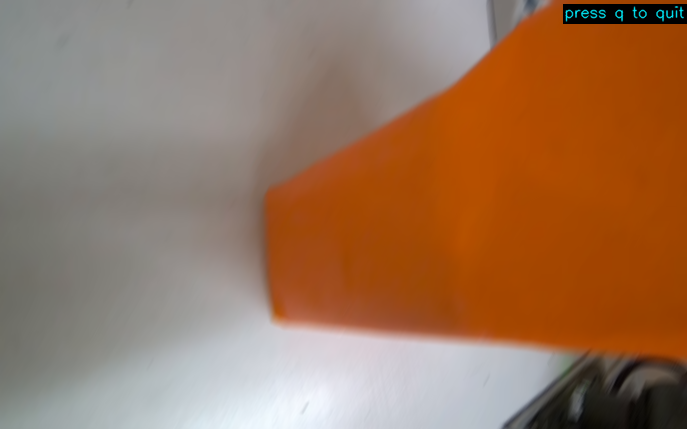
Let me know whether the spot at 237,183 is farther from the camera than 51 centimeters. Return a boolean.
false
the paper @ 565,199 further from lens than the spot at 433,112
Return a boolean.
false
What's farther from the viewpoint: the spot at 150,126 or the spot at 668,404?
the spot at 668,404
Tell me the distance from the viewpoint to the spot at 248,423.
about 19.1 centimeters
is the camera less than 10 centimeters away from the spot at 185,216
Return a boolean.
false
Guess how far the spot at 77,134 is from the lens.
about 17.4 centimeters
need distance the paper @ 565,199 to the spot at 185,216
about 17.7 centimeters
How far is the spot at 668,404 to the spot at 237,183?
about 46.2 centimeters
